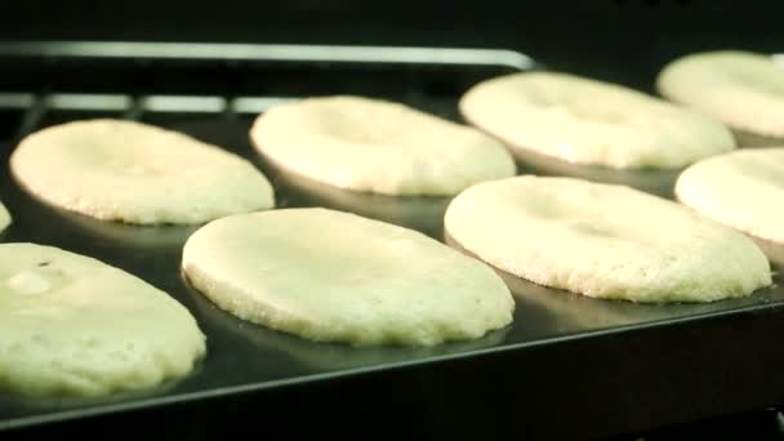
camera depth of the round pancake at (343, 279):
44.7 centimeters
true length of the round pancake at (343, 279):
8.5 centimeters
